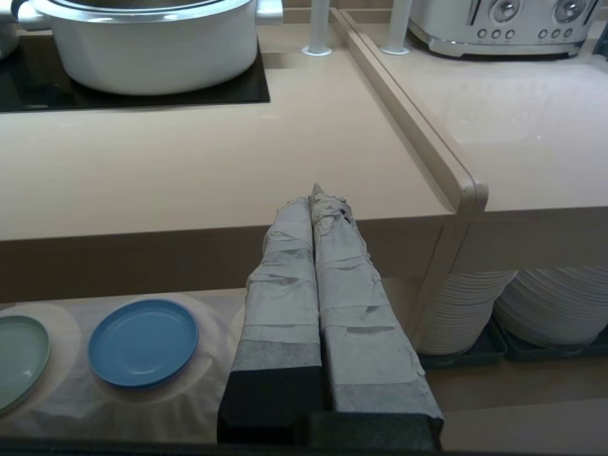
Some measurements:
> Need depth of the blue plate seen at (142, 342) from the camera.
723 mm
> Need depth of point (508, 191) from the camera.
441 mm
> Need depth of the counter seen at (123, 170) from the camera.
436 mm
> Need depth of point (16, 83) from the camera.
593 mm
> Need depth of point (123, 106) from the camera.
551 mm
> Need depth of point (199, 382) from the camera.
688 mm
